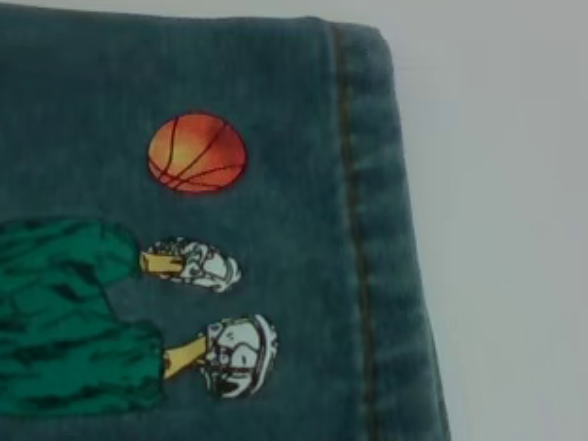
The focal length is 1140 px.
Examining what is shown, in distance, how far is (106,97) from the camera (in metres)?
0.324

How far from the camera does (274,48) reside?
1.103 ft

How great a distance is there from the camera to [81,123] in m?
0.318

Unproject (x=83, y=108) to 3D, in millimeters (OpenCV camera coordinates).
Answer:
(-59, -31, 321)

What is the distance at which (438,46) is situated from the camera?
1.170ft

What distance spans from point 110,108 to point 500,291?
118mm

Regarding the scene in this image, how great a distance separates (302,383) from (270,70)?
10.3 centimetres

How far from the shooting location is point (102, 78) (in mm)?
328

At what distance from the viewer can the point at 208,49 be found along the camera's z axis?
0.335 m

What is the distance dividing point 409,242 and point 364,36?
72mm

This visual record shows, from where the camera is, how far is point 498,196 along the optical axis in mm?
319

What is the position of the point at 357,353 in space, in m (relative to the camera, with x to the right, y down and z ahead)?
(0.015, 0.032, 0.276)

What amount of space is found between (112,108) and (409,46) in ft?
0.312

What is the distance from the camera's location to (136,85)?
32.7 centimetres

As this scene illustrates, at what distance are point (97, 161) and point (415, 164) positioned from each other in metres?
0.089

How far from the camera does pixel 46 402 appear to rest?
264 mm

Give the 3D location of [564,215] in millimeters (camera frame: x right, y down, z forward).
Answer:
(73, -1, 316)
